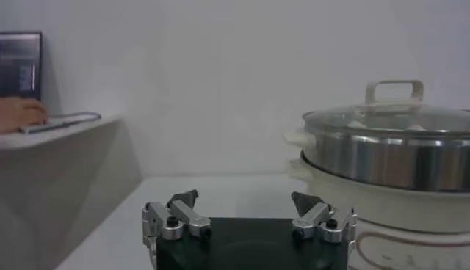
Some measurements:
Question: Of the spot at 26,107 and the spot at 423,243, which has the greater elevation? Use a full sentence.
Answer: Of the spot at 26,107 and the spot at 423,243, the spot at 26,107 is higher.

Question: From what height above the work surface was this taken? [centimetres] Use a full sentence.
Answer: The camera is 31.5 centimetres above the work surface.

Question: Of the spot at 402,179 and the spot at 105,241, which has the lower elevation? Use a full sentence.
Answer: Of the spot at 402,179 and the spot at 105,241, the spot at 105,241 is lower.

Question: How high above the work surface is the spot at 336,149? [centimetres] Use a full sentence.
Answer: The spot at 336,149 is 19.3 centimetres above the work surface.

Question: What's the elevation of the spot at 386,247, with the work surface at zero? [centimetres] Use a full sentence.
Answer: Relative to the work surface, the height of the spot at 386,247 is 6.7 centimetres.

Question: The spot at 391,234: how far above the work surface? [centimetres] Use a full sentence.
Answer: Measured up from the work surface, the spot at 391,234 is at 8.9 centimetres.

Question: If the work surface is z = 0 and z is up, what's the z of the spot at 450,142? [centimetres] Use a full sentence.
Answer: Relative to the work surface, the height of the spot at 450,142 is 22.2 centimetres.

